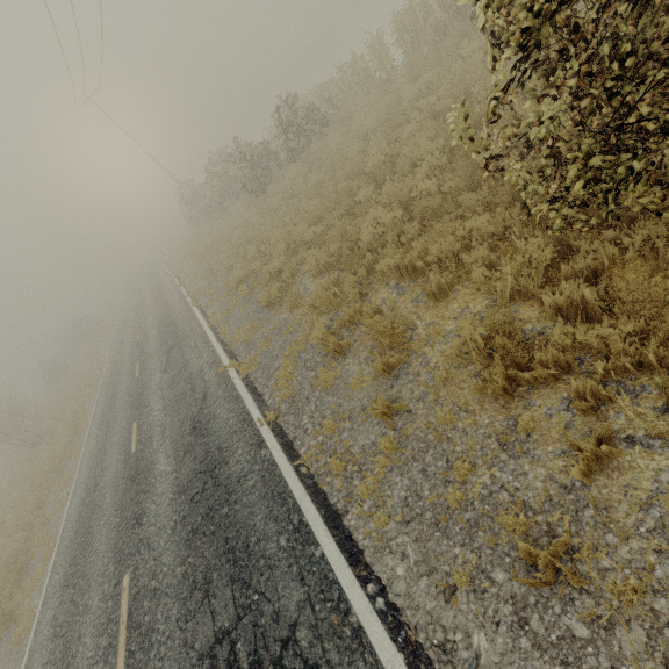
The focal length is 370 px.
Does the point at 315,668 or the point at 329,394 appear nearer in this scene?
the point at 315,668

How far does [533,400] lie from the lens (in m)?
3.85

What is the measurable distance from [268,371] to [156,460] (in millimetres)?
3645

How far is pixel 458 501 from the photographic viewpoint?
3.77 meters

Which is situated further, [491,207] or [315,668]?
[491,207]

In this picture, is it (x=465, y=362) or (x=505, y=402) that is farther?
(x=465, y=362)

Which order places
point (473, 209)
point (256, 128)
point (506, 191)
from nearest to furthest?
point (506, 191) → point (473, 209) → point (256, 128)

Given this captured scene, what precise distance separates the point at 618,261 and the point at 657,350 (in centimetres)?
161

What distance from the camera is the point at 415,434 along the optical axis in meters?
4.57

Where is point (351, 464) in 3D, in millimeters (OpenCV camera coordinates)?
(216, 1712, 4967)

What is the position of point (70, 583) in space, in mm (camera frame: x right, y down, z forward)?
(-5907, 5556, 8166)

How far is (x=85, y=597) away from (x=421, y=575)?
7420 mm

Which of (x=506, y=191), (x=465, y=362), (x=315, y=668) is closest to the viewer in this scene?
(x=315, y=668)

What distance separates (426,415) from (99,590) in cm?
726

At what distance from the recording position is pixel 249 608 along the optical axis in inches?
175

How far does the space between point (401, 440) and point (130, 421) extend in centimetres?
1070

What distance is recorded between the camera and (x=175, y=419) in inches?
372

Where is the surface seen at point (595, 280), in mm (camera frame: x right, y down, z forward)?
(2832, -592, 4151)

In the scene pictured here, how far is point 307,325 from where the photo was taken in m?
7.98

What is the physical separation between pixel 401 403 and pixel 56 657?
8068mm

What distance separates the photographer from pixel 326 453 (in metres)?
5.38

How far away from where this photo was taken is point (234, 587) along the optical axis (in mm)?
4792

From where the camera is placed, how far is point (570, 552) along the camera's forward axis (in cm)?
297
